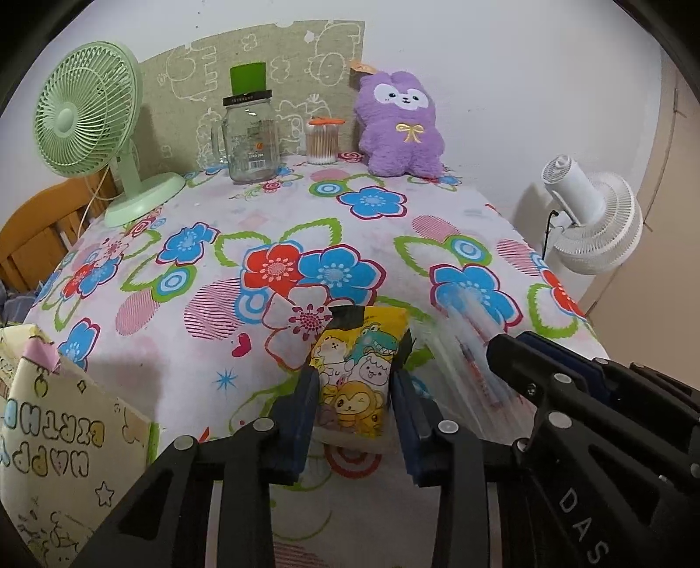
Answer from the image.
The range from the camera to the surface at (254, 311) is 18.4 cm.
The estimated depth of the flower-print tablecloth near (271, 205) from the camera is 29.8 cm.
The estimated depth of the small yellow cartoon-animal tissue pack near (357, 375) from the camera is 11.7 cm.
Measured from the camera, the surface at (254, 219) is 27.5 cm away.
